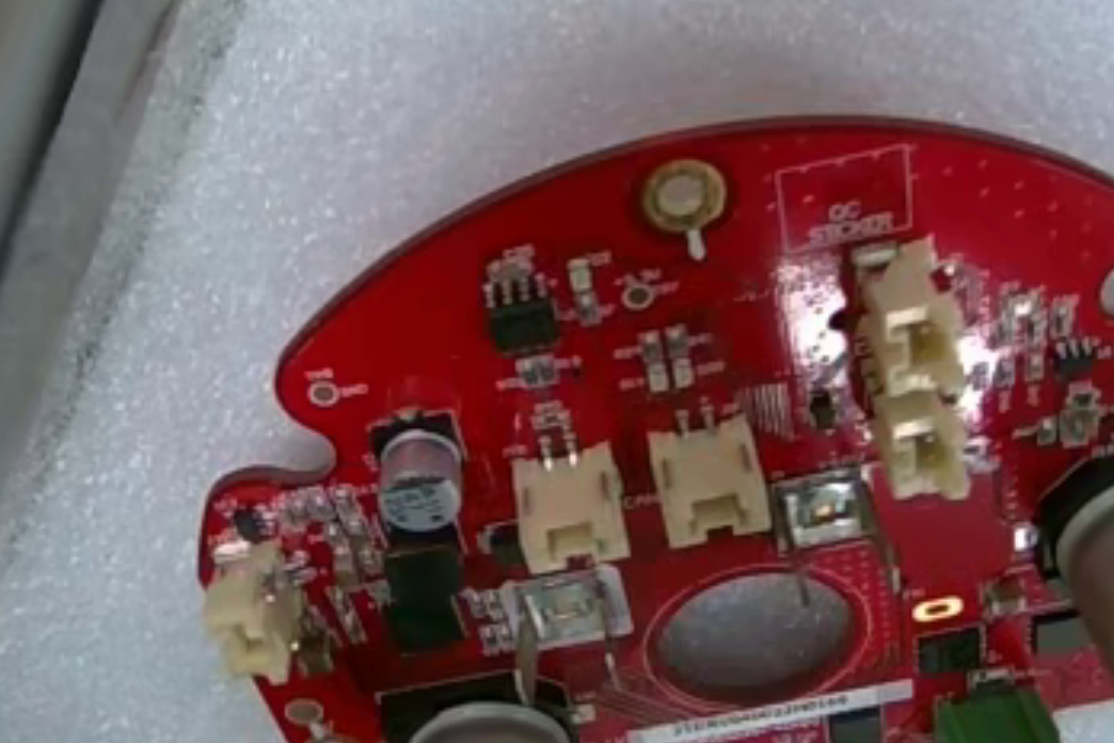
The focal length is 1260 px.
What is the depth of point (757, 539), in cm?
10.8
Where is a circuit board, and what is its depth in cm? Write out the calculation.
Location: (619, 395)
Endpoints: (268, 697), (1102, 304)
Apparent size = sqrt((1102 - 268)**2 + (697 - 304)**2) = 922 px
Real size ~ 7.9 cm
Distance from the camera = focal length * real size / apparent size = 1260 * 7.9 / 922 = 10.8 cm
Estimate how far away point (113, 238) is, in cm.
10.1
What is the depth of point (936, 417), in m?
0.094
